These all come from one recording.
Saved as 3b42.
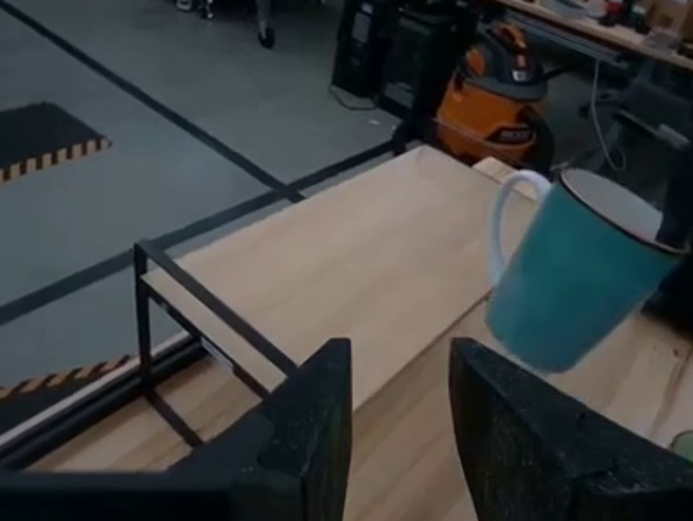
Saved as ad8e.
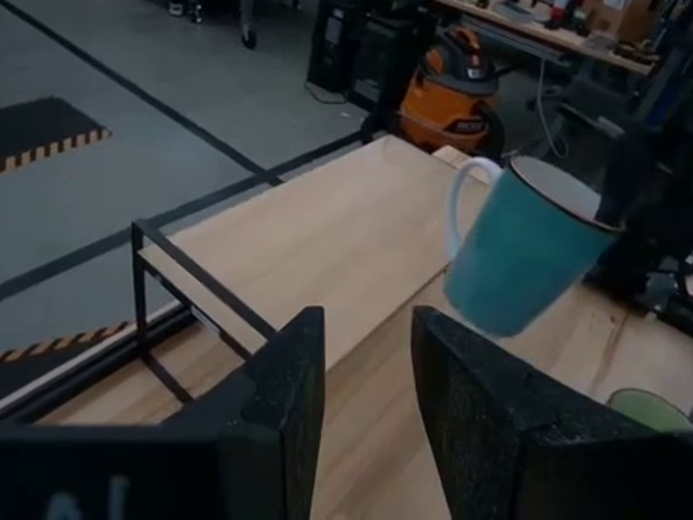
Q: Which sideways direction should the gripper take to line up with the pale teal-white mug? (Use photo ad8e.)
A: Right
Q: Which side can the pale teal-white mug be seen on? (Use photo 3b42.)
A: Right
